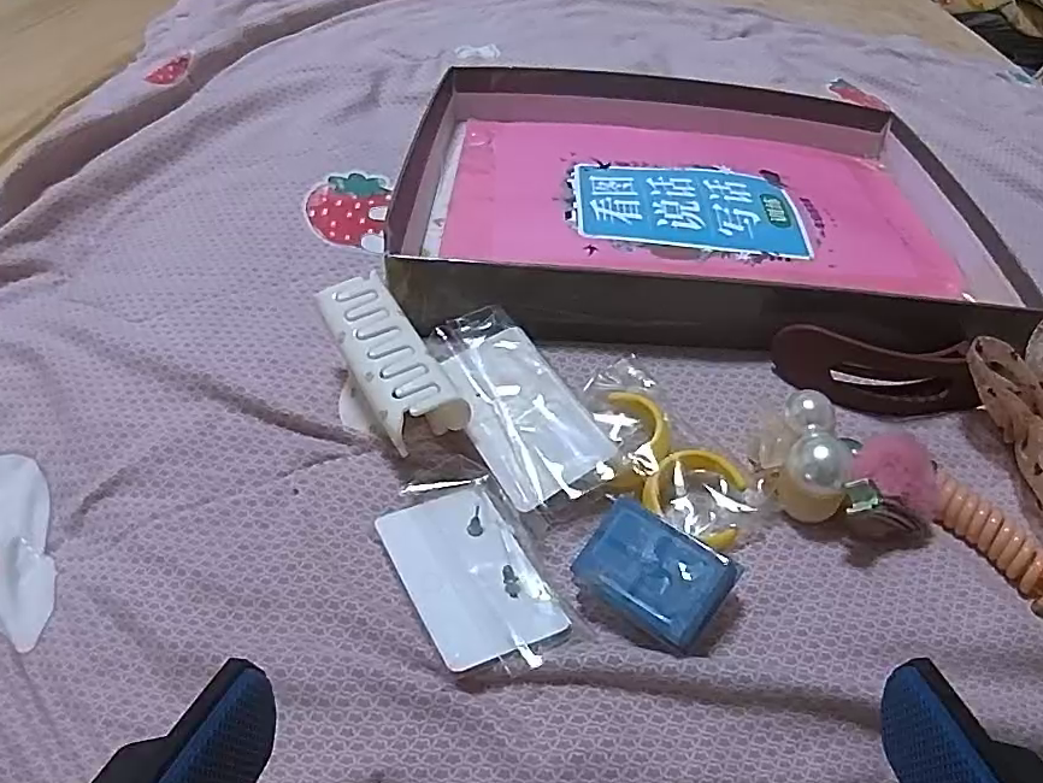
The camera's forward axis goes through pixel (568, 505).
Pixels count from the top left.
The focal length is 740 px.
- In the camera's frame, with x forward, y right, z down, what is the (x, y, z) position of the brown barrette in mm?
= (288, 123, -37)
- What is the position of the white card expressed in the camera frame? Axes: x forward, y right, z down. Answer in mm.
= (224, -32, 36)
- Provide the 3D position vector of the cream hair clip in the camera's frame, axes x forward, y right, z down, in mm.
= (246, -61, -36)
